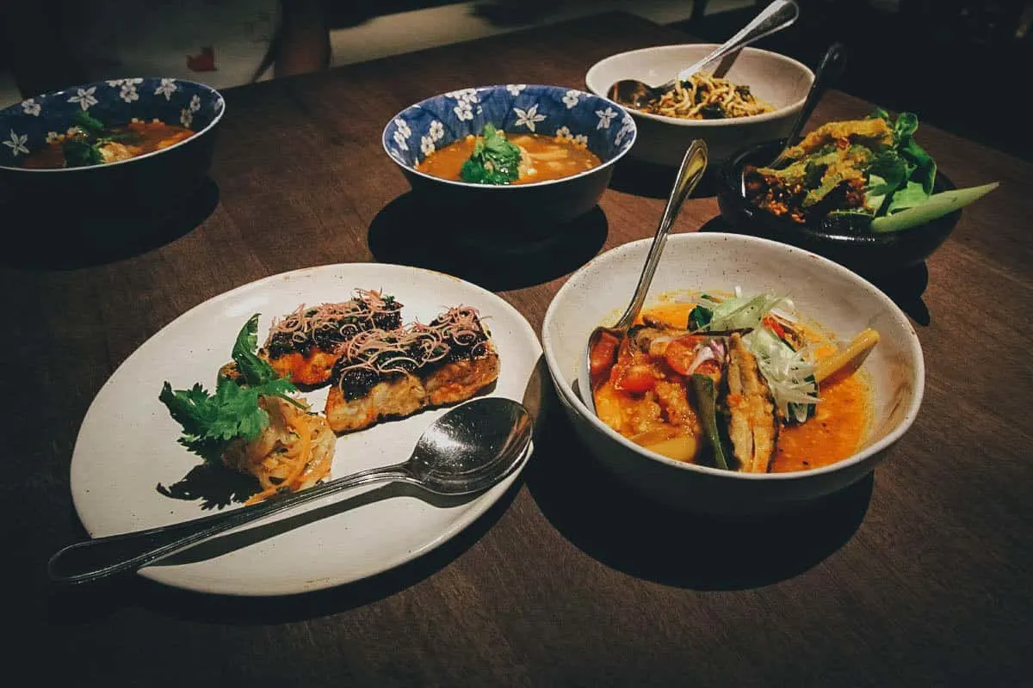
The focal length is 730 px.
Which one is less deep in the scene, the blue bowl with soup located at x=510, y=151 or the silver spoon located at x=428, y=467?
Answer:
silver spoon
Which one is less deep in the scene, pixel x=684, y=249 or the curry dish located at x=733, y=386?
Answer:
curry dish located at x=733, y=386
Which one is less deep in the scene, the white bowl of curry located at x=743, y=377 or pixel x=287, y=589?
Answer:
pixel x=287, y=589
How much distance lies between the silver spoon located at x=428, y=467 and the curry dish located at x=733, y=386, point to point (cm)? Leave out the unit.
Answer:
13.3
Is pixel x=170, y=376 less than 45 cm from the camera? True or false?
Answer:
True
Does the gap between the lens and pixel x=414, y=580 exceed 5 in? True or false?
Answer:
True
